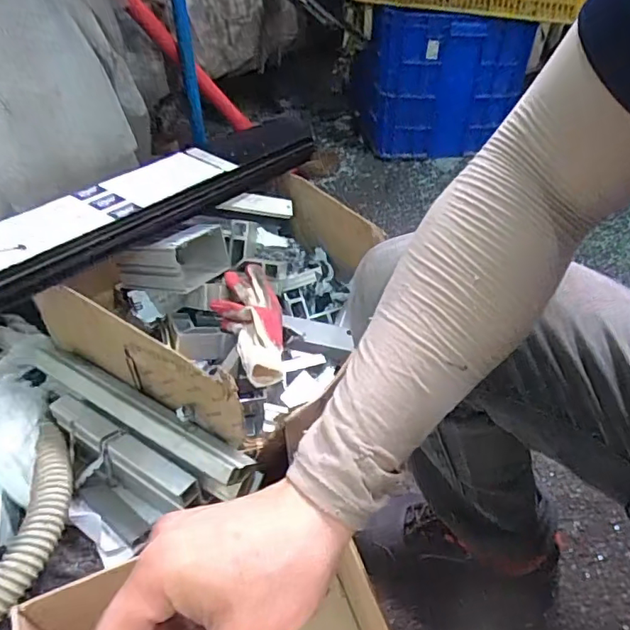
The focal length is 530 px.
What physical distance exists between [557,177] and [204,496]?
612mm

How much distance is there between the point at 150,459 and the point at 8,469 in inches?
7.29

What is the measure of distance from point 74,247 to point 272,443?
0.37 metres

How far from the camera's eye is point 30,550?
0.67 metres

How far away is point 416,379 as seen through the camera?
0.28 m

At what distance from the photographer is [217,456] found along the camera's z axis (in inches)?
26.28

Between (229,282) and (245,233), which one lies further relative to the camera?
(245,233)

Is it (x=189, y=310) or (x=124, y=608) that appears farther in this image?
(x=189, y=310)

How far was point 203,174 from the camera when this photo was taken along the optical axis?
0.92m

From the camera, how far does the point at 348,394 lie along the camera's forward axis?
0.29m

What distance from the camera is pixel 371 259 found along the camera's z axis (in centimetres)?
40.9

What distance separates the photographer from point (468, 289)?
0.29 m

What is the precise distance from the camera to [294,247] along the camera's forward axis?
39.51 inches

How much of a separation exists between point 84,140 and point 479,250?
781 millimetres

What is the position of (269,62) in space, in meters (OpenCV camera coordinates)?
(-0.120, -0.716, 1.544)

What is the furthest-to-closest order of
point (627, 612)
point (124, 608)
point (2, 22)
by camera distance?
1. point (2, 22)
2. point (627, 612)
3. point (124, 608)

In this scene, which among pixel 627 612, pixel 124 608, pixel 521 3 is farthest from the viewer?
pixel 521 3

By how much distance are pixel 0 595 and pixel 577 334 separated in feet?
2.22

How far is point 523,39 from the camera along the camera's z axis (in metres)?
1.40

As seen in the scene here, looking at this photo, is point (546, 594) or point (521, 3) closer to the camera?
point (546, 594)

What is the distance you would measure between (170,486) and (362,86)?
1.45 meters

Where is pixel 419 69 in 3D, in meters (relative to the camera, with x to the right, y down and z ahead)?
(0.290, -0.668, 1.426)

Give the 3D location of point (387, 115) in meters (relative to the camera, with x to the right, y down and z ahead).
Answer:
(0.214, -0.571, 1.515)
